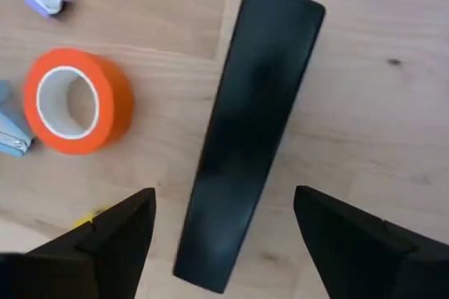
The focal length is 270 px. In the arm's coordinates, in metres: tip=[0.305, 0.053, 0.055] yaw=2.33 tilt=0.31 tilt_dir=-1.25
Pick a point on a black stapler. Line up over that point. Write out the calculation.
Black stapler: pixel (251, 142)
Going straight down, the gripper lands at: (229, 188)
Error right in the picture ≈ 0.009 m
Error up in the picture ≈ 0.022 m
Picture right, in the arm's axes = (cos(yaw), sin(yaw)) = (cos(2.33), sin(2.33)) = (-0.688, 0.725)
Picture up, in the arm's axes = (-sin(yaw), cos(yaw)) = (-0.725, -0.688)
Move = error right × picture right + error up × picture up = 0.009 × (-0.688, 0.725) + 0.022 × (-0.725, -0.688) = (-0.022, -0.009) m
Target = tip + move = (0.305, 0.053) + (-0.022, -0.009) = (0.283, 0.044) m
Distance to move = √((-0.022)² + (-0.009)²) = 0.024 m
Lined up already (within 0.02 m)? 0.024 ≥ 0.02, so no
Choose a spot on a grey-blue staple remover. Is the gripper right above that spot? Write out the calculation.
Grey-blue staple remover: pixel (4, 142)
Going straight down, the gripper lands at: (229, 188)
Error right in the picture ≈ -0.161 m
Error up in the picture ≈ 0.008 m
Picture right, in the arm's axes = (cos(yaw), sin(yaw)) = (cos(2.33), sin(2.33)) = (-0.688, 0.725)
Picture up, in the arm's axes = (-sin(yaw), cos(yaw)) = (-0.725, -0.688)
Move = error right × picture right + error up × picture up = -0.161 × (-0.688, 0.725) + 0.008 × (-0.725, -0.688) = (0.105, -0.122) m
Target = tip + move = (0.305, 0.053) + (0.105, -0.122) = (0.410, -0.069) m
Distance to move = √(0.105² + (-0.122)²) = 0.161 m
Lined up (within 0.02 m)? 0.161 ≥ 0.02, so no
